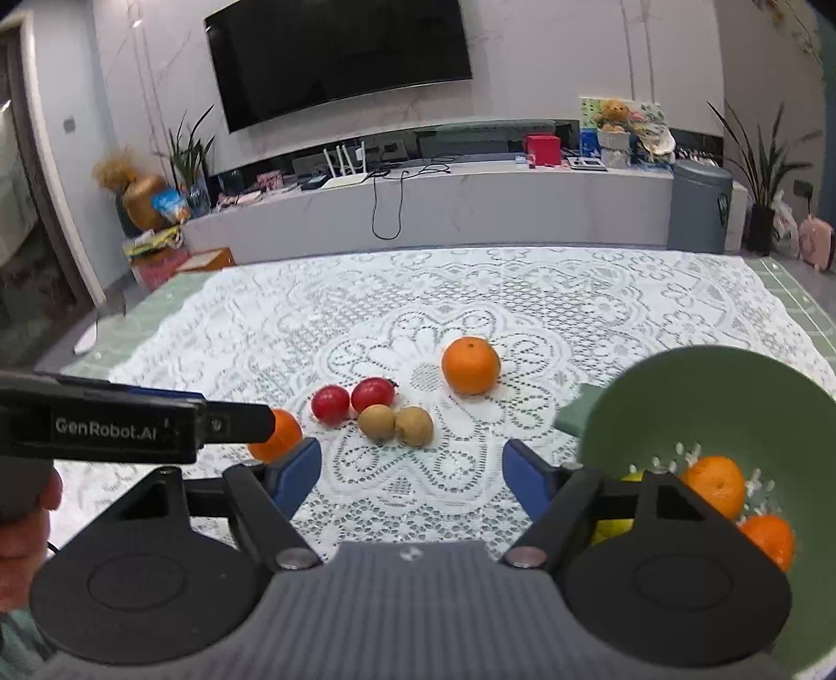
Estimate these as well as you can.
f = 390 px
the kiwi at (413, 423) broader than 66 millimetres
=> No
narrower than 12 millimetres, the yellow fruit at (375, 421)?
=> No
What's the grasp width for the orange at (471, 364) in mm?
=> 46 millimetres
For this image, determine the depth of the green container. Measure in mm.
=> 186 millimetres
